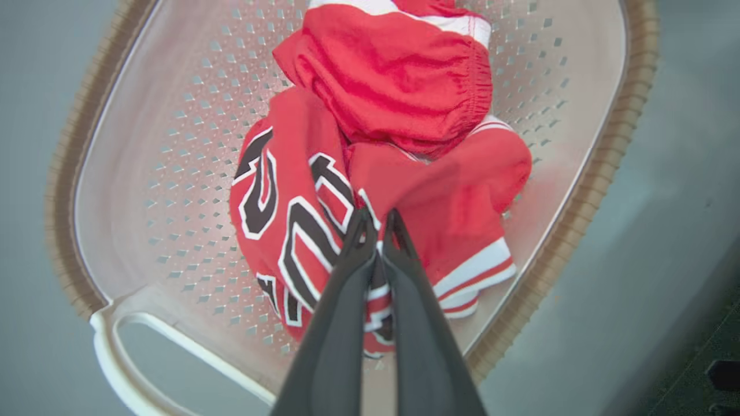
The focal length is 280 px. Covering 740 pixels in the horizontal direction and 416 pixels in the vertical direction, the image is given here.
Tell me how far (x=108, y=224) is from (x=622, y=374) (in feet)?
1.547

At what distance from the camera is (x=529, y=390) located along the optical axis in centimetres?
30.0

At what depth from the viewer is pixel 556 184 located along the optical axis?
162 millimetres

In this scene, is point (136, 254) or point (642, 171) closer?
point (136, 254)

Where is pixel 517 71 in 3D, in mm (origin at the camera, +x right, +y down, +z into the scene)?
(110, -95, 209)

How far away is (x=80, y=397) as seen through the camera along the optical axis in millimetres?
333

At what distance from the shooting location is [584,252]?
0.943ft

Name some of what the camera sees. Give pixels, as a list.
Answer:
- shorts (392,74)
- jersey (277,202)

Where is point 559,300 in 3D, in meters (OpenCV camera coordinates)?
(0.199, 0.106, 0.292)

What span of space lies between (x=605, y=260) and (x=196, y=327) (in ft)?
1.200

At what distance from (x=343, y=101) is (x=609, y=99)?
5.65 inches

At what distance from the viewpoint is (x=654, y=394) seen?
27.5 cm

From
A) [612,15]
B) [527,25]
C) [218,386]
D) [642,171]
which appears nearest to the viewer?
[612,15]

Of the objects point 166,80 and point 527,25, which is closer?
point 166,80

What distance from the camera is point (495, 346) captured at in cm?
14.1

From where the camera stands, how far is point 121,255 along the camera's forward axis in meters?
0.155

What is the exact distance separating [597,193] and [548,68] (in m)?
0.099

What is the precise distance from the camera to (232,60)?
0.187 m
